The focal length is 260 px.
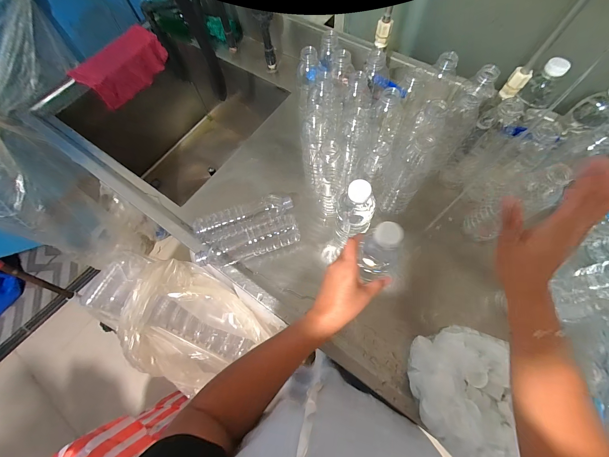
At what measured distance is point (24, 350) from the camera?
140.1cm

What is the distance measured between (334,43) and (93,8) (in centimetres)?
92.7

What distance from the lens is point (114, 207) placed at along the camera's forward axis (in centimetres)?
124.7

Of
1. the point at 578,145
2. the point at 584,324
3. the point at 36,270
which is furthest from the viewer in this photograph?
the point at 36,270

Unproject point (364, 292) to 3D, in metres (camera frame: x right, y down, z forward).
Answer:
(0.084, 0.090, 0.363)

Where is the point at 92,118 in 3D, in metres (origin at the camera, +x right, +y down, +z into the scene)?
(-0.637, -0.329, 0.777)

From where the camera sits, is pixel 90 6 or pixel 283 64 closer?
pixel 283 64

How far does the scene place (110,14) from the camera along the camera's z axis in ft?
2.91

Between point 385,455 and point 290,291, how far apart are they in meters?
0.31

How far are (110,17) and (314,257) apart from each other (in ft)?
3.63

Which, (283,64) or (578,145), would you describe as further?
(283,64)

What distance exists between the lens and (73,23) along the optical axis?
85.5 centimetres

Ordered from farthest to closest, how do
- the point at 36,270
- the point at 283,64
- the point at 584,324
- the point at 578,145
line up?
the point at 36,270, the point at 283,64, the point at 584,324, the point at 578,145

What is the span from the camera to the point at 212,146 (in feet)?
3.78

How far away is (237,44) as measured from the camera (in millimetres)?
795

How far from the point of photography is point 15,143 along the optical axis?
2.782 feet

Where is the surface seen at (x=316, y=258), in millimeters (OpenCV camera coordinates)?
(25, 63, 537)

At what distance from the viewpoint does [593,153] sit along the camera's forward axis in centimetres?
38.4

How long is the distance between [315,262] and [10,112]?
1.10m

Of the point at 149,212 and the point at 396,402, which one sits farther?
the point at 149,212

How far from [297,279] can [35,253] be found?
5.962ft

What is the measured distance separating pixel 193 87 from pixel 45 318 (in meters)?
1.46

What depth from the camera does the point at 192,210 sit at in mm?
607
